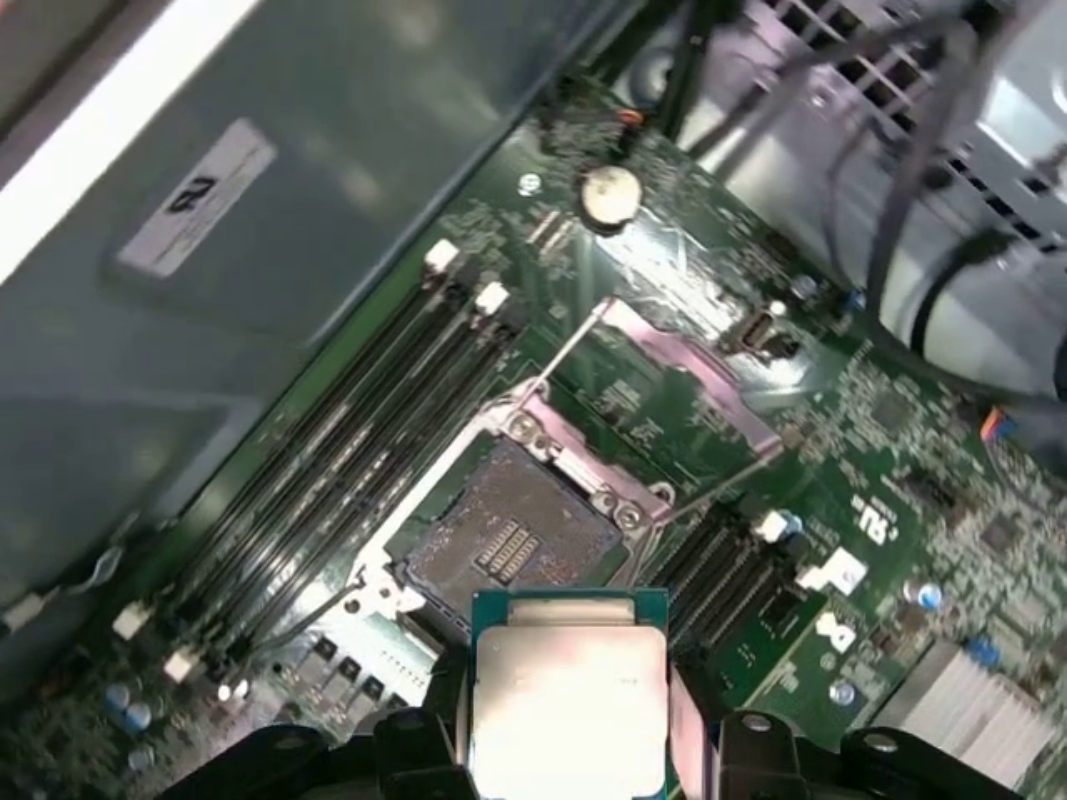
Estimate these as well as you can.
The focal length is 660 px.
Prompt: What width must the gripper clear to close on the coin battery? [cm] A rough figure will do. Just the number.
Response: 2

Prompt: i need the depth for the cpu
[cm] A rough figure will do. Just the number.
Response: 15

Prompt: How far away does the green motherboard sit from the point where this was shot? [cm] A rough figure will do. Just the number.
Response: 23

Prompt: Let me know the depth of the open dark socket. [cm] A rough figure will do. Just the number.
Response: 22

